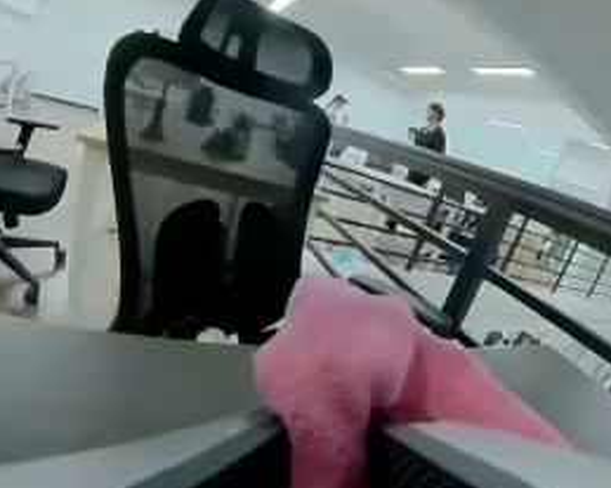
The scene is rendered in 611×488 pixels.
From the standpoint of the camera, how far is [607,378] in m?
5.24

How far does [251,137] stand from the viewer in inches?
27.50

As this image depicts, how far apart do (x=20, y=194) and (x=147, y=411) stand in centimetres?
140.4

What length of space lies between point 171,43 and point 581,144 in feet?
19.87

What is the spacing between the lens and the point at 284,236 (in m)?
0.81

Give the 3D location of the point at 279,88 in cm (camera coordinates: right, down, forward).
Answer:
(-5.6, -31.8, 69.2)

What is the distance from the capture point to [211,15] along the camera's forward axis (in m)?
0.51

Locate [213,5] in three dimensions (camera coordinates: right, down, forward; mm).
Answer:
(-156, -385, 508)

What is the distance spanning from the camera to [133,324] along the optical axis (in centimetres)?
57.4

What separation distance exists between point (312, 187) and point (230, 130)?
10.30 inches

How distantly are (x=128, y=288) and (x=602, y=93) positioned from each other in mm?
4097

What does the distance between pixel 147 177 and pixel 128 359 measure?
0.37 meters

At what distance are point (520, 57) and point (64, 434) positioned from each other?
333.6 cm

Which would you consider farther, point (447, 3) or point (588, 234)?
point (447, 3)

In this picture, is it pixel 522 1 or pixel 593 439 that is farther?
pixel 522 1

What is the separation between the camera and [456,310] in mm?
866

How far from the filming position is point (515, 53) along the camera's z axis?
7.702 feet

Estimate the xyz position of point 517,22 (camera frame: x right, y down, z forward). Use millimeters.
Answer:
(1548, -1650, 2096)

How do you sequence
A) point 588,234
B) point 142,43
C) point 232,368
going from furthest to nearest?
point 588,234, point 142,43, point 232,368

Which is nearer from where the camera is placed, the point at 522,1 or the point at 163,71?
the point at 163,71

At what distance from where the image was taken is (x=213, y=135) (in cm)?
63.7

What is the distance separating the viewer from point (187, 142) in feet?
1.96

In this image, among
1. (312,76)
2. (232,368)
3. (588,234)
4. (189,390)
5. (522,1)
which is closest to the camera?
(189,390)
